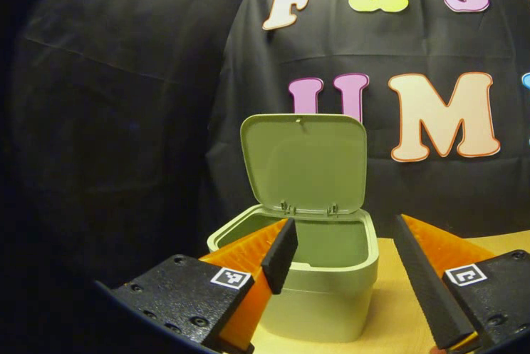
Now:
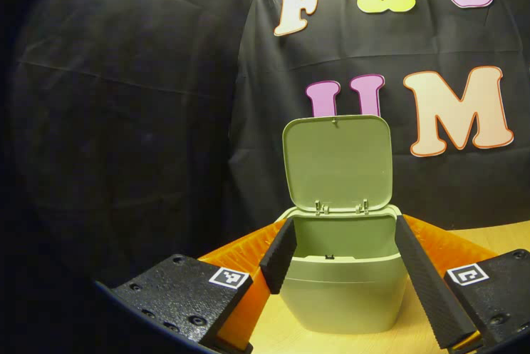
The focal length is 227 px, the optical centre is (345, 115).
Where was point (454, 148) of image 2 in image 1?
[437, 155]
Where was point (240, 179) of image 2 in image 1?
[216, 174]
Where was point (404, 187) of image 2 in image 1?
[381, 192]
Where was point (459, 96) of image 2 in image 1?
[445, 101]
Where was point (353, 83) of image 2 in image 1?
[337, 82]
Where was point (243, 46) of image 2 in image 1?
[231, 38]
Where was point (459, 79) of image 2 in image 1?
[447, 84]
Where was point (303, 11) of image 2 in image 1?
[294, 6]
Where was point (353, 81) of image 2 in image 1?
[337, 79]
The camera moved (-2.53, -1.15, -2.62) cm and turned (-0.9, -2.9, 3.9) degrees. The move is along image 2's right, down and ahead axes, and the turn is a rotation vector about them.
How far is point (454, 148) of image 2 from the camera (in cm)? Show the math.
Same point in image 1: (437, 155)
Lens distortion: too large to triangulate
Depth ≈ 64.1 cm
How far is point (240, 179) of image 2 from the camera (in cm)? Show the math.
Same point in image 1: (216, 174)
Lens distortion: too large to triangulate
Depth ≈ 91.2 cm
